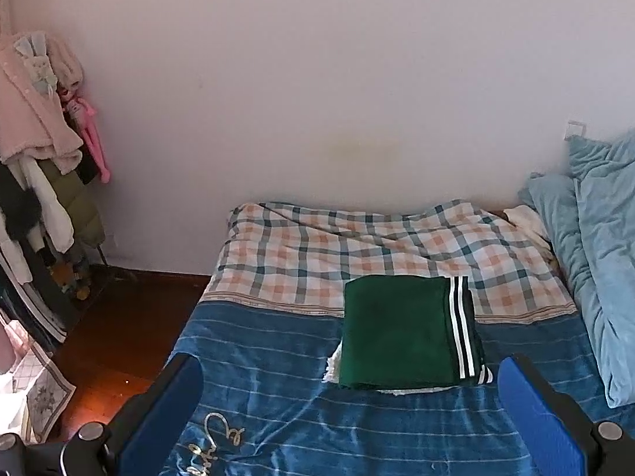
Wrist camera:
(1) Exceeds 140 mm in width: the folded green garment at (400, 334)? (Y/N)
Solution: Y
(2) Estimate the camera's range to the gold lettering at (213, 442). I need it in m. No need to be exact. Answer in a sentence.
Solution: Seen from the camera, the gold lettering at (213, 442) lies at a depth of 0.62 m.
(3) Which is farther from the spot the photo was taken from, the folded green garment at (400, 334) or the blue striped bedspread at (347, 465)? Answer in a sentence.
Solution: Comparing the blue striped bedspread at (347, 465) and the folded green garment at (400, 334), the more distant object is the folded green garment.
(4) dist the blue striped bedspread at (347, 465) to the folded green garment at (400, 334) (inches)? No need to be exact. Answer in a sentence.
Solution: Going straight from the blue striped bedspread at (347, 465) to the folded green garment at (400, 334) covers 12 in.
